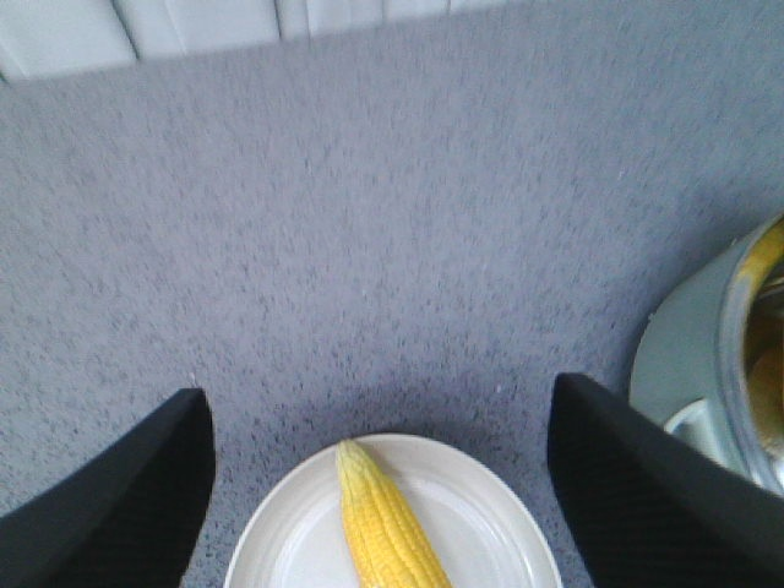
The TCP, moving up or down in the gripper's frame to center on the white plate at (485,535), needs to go 22.2 cm down.
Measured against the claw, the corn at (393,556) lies right.
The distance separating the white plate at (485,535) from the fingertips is 29.9 cm.
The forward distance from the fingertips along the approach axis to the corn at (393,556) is 15.7 cm.
